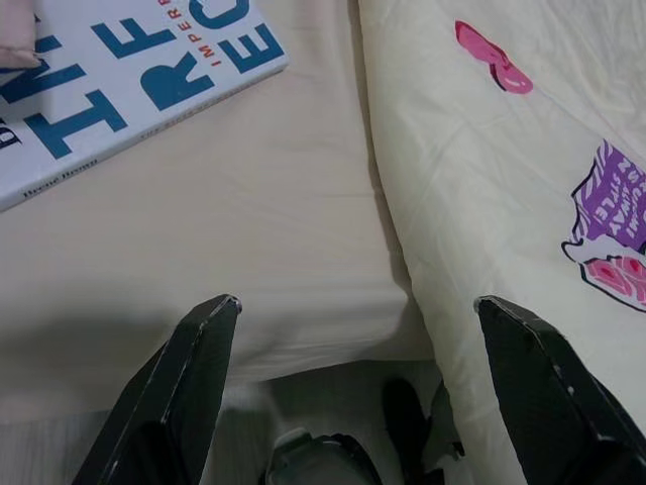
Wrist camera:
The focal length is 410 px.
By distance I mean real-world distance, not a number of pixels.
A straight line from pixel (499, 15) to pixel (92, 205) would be 34.2 cm long.
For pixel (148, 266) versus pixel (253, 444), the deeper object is pixel (253, 444).
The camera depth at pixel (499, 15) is 34.0 cm.
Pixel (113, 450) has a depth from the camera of 6.1 cm.
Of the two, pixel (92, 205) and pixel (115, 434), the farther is pixel (92, 205).
